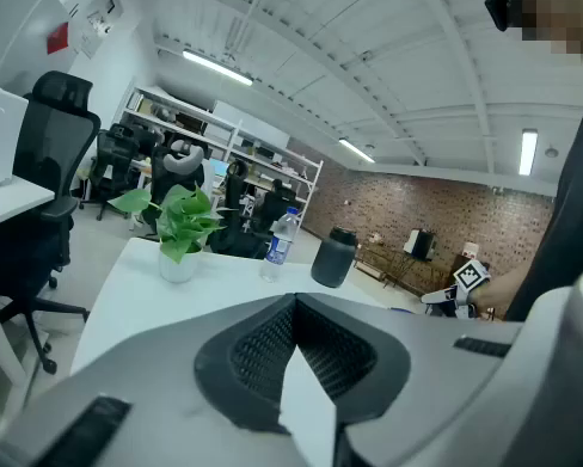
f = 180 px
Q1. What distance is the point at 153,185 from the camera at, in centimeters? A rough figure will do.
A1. 127 centimeters

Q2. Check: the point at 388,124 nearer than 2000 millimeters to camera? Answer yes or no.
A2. no

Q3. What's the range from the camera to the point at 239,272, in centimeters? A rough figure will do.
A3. 54 centimeters

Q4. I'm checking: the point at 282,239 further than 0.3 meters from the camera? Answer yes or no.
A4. yes

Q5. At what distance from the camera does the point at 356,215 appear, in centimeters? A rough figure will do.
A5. 491 centimeters

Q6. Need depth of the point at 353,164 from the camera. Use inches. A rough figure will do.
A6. 198 inches

